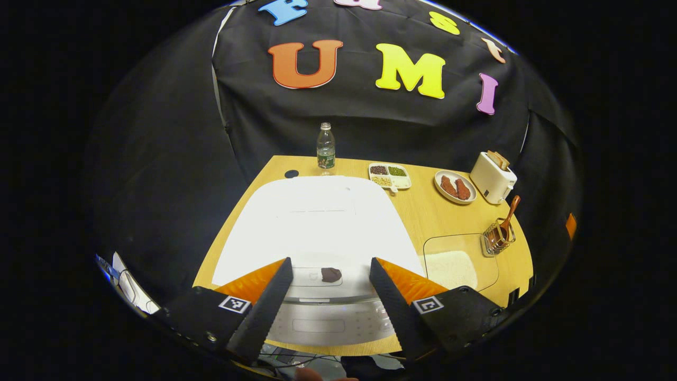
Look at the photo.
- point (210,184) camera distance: 649 mm.
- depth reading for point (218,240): 356 mm.
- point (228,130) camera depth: 652 mm.
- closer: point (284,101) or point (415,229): Point (415,229).
